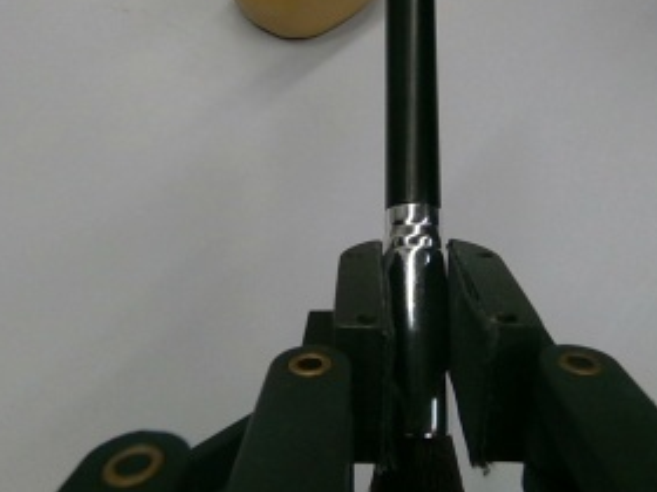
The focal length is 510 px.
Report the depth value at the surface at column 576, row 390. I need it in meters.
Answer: 0.063m
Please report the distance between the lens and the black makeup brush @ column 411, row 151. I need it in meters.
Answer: 0.090m
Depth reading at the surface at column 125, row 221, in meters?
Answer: 0.215m
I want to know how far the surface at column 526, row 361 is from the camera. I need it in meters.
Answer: 0.072m
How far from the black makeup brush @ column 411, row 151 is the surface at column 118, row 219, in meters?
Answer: 0.162m
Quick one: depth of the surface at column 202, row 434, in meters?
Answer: 0.170m
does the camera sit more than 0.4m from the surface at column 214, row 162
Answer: no
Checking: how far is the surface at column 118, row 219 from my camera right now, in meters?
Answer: 0.216m
